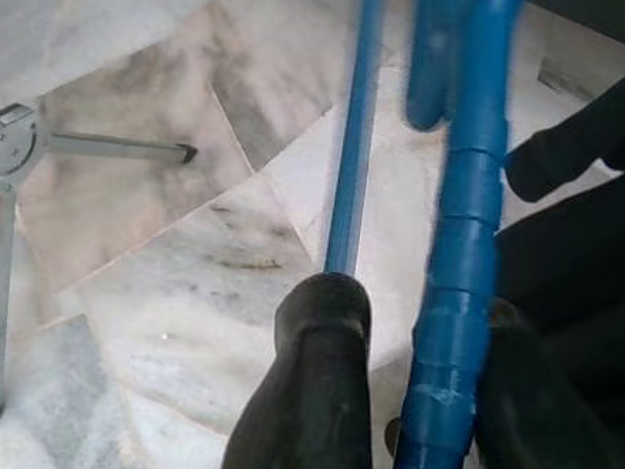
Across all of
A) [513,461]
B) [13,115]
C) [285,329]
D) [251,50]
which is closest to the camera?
[513,461]

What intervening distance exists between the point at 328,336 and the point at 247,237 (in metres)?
0.791

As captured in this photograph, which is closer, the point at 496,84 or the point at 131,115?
the point at 496,84

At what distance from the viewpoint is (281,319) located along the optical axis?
0.086m

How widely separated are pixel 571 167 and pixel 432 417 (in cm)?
30.0

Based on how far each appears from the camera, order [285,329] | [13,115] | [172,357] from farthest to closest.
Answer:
[172,357] → [13,115] → [285,329]

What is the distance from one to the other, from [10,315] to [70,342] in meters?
0.087

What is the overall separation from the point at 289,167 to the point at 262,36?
25.5 cm

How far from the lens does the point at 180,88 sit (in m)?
0.943

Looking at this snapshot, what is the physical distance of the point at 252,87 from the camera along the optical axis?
0.956 m

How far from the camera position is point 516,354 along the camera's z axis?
0.232 ft

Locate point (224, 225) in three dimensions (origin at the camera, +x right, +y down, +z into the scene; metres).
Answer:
(-0.129, -0.012, 0.861)

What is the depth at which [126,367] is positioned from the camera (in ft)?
2.547

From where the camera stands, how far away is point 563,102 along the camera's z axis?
0.986m

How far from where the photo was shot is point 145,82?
0.940m

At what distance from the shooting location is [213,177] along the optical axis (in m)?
0.889

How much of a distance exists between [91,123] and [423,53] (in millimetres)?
868

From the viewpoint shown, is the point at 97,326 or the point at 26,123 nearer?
the point at 26,123

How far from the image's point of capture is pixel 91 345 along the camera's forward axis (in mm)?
784

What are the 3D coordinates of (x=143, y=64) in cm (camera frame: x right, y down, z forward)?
(-27.0, -27.2, 95.3)

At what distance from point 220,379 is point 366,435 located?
0.748 metres

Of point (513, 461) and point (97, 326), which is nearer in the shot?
point (513, 461)

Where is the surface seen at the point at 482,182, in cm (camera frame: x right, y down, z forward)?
(2.2, -0.7, 7.6)
